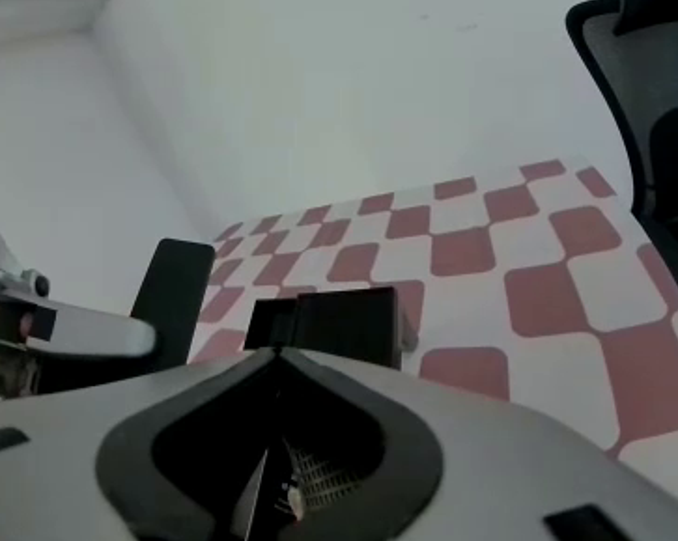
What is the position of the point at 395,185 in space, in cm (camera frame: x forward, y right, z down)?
(107.8, 22.6, -32.3)

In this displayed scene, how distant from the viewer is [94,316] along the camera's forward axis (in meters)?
0.13

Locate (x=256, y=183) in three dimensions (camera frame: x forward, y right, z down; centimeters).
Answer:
(124.5, -38.3, -40.6)

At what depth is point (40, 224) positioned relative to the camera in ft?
2.63

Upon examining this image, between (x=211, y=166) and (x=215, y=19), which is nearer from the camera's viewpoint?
(x=215, y=19)

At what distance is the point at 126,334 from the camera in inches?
5.48

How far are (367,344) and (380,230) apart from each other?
29.2 centimetres

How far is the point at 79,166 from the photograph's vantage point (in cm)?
93.4

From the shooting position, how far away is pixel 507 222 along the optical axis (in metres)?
0.34

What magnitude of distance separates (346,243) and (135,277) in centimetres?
132.5

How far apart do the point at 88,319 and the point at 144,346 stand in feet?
0.12

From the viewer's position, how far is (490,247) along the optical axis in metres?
0.32

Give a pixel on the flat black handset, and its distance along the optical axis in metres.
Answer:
(169, 286), 0.173 metres

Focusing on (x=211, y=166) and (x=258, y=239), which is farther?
(x=211, y=166)

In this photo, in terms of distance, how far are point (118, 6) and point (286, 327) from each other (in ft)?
5.69

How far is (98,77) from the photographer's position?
3.052 feet

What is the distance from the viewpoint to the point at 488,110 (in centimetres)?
81.0
